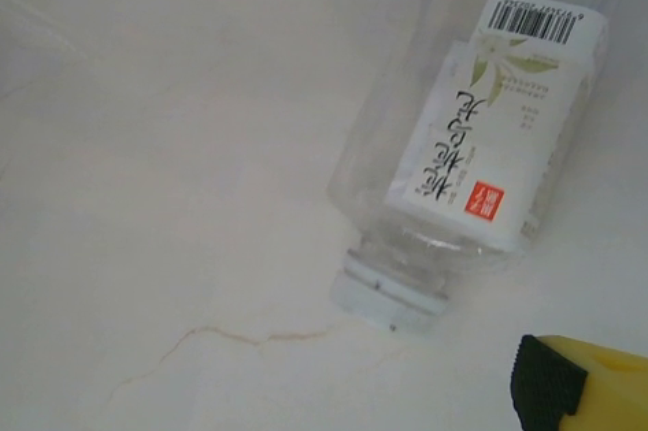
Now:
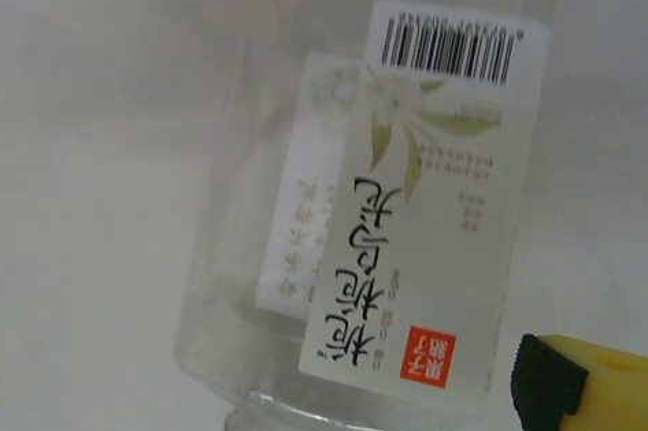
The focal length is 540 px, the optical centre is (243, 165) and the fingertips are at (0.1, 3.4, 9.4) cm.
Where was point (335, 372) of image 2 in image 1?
[423, 202]
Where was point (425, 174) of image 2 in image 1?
[502, 92]
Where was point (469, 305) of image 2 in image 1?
[517, 174]
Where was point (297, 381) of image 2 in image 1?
[400, 206]
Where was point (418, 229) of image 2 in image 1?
[492, 124]
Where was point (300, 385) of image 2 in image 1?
[401, 209]
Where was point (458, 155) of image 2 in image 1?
[526, 83]
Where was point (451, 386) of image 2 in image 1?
[496, 221]
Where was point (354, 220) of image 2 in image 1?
[453, 115]
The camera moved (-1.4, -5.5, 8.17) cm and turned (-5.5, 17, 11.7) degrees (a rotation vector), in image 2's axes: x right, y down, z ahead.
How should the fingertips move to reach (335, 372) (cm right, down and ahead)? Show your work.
Match in image 1: (423, 202)
Lens distortion: small
With the camera's turn undone = (423, 202) rotated by (5.5, -17, -11.7) degrees = (256, 130)
Parallax in y = 130 - 372 = -242 px
Pixels from centre = 130 - 165 = -35 px
Depth = (focal length * move down - pixels from centre * move ahead) / parallax = (540 * (-5.5) - (-35) * 8.17) / (-242) = (-2970 - (-285.95)) / (-242) = -2684.05 / (-242) = 11.1 cm
Right of the camera = (x - centre x) * depth / focal length = (335 - 243) * 11.1 / 540 = 1.9 cm
Down from the camera = (y - centre y) * depth / focal length = (372 - 165) * 11.1 / 540 = 4.3 cm
From the fingertips = (right, down, depth) - fingertips = (1.9, 4.3, 11.1) - (0.1, 3.4, 9.4) = (1.8, 0.9, 1.7) cm
Between the fingers? maybe
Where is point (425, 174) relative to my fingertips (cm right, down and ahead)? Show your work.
Match in image 1: (502, 92)
Lens distortion: small
With the camera's turn undone = (502, 92) rotated by (5.5, -17, -11.7) degrees = (306, 15)
Parallax in y = 15 - 174 = -159 px
Pixels from centre = 15 - 165 = -150 px
Depth = (focal length * move down - pixels from centre * move ahead) / parallax = (540 * (-5.5) - (-150) * 8.17) / (-159) = (-2970 - (-1225.5)) / (-159) = -1744.5 / (-159) = 11.0 cm
Right of the camera = (x - centre x) * depth / focal length = (425 - 243) * 11.0 / 540 = 3.7 cm
Down from the camera = (y - centre y) * depth / focal length = (174 - 165) * 11.0 / 540 = 0.2 cm
From the fingertips = (right, down, depth) - fingertips = (3.7, 0.2, 11.0) - (0.1, 3.4, 9.4) = (3.6, -3.2, 1.6) cm
Between the fingers? no
